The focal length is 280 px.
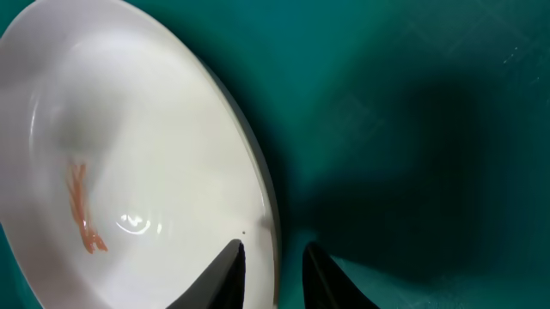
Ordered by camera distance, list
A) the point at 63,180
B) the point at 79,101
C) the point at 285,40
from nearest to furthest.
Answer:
the point at 285,40 < the point at 79,101 < the point at 63,180

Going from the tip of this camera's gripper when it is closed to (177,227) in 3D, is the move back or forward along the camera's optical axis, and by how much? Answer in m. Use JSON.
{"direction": "forward", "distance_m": 0.027}

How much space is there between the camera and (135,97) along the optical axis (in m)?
0.116

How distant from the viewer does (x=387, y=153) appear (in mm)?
92

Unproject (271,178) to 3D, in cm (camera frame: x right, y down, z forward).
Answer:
(-0.1, 1.0, 11.1)

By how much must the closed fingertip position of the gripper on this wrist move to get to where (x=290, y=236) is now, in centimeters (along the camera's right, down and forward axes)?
(0.7, -0.2, 1.6)

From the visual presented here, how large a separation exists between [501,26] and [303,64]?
2.20 inches

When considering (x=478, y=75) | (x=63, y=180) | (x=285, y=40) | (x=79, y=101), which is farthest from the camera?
(x=63, y=180)

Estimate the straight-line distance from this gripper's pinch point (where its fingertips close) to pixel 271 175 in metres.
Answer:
0.031

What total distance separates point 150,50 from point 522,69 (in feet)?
0.391

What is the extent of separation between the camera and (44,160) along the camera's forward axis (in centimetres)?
15.5

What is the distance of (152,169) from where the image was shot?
120 millimetres

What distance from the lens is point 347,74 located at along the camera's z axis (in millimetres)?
93

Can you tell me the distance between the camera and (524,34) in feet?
0.237

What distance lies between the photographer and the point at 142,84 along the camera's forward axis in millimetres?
112

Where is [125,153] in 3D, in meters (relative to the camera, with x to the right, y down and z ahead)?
(-0.067, 0.000, 0.126)

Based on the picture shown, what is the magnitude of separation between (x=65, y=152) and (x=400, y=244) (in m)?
0.165

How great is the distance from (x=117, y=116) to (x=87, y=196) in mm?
55

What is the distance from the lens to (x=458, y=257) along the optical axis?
0.089m

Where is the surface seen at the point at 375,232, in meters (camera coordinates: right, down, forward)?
(0.036, 0.028, 0.099)

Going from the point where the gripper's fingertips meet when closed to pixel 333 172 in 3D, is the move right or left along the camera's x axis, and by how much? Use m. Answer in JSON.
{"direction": "right", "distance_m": 0.022}

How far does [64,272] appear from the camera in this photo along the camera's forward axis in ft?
0.533

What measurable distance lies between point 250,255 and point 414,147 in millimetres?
71

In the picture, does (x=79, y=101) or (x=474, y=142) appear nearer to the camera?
(x=474, y=142)

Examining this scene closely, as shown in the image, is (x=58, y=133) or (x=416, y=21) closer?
(x=416, y=21)

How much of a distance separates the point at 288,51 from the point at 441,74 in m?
0.049

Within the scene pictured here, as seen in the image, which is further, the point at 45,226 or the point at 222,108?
the point at 45,226
